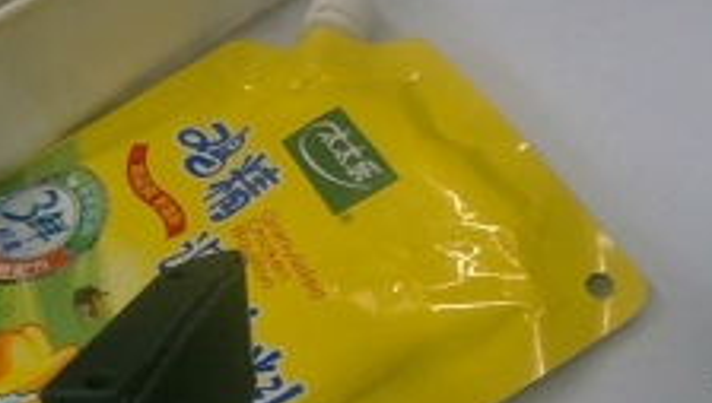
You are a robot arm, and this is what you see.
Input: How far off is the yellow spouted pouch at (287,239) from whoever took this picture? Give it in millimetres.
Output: About 172 millimetres from the camera.
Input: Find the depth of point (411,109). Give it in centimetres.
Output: The camera is 19.1 centimetres from point (411,109).
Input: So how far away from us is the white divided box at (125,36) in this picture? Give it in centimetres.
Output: Around 22.0 centimetres.
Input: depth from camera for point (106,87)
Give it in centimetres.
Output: Roughly 22.6 centimetres.
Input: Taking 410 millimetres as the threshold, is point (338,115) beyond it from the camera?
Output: nope
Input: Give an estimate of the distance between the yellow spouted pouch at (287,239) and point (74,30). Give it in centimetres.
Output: That's roughly 9.4 centimetres.
